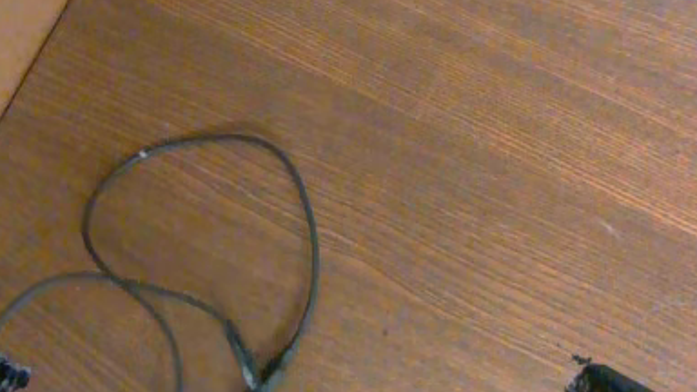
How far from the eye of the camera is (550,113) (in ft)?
1.245

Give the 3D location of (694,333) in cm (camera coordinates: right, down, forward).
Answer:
(19.8, 7.9, 35.6)

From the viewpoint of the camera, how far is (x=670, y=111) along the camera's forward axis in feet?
1.249

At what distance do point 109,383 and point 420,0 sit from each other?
12.29 inches

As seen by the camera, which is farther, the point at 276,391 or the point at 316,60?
the point at 316,60

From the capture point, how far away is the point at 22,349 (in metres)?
0.348

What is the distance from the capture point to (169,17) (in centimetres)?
38.9

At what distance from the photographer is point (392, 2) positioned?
39.3 centimetres

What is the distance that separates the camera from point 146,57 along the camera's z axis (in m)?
0.383

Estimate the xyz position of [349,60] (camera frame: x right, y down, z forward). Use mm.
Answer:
(0, -88, 385)

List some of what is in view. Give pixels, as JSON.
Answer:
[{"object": "cables", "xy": [206, 264]}]

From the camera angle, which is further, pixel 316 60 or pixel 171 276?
pixel 316 60

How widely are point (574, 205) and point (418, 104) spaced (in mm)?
113

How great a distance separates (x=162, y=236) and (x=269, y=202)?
70 mm

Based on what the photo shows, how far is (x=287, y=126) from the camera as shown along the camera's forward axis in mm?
376

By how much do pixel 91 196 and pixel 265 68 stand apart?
14.0 cm

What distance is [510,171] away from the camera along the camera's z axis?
37.2 cm

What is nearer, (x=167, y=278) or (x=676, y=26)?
(x=167, y=278)
